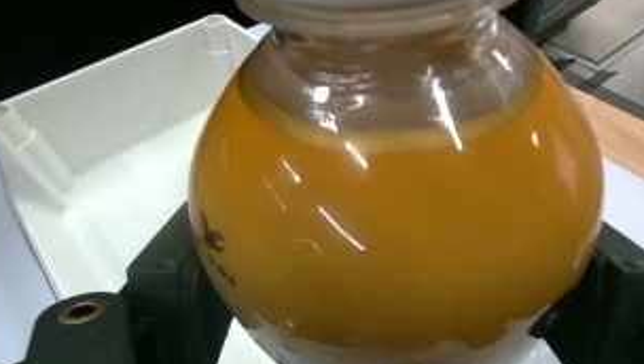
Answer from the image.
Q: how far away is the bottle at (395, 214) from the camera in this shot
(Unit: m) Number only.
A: 0.056
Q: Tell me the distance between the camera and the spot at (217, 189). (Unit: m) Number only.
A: 0.067
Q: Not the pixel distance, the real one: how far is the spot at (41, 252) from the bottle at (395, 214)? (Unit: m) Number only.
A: 0.320
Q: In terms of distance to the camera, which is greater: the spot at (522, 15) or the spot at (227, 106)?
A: spot at (522, 15)
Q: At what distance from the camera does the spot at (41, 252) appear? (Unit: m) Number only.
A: 0.309
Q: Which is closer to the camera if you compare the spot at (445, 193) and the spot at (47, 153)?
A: spot at (445, 193)
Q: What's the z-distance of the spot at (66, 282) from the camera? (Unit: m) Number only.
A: 0.299
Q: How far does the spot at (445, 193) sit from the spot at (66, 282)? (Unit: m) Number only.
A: 0.307
